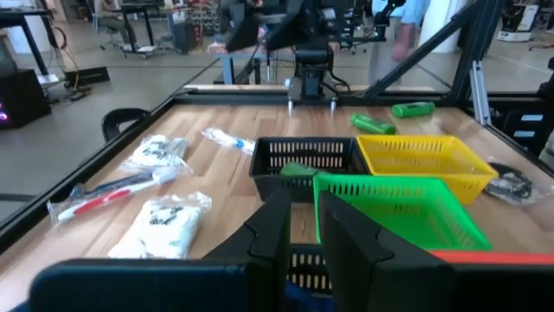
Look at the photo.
Q: What is the distance between the camera and point column 518, row 137?
A: 685 millimeters
Q: does point column 66, row 14 exceed 1900 millimeters in distance from the camera
Answer yes or no.
A: yes
Q: What is the distance between the camera and point column 245, row 171?
A: 456 millimeters
Q: Checking: how far is point column 442, row 206 from point column 518, row 137?
A: 564 millimeters
Q: Measure how far point column 66, row 14 and point column 492, row 76 are from each other.
A: 5667 millimeters
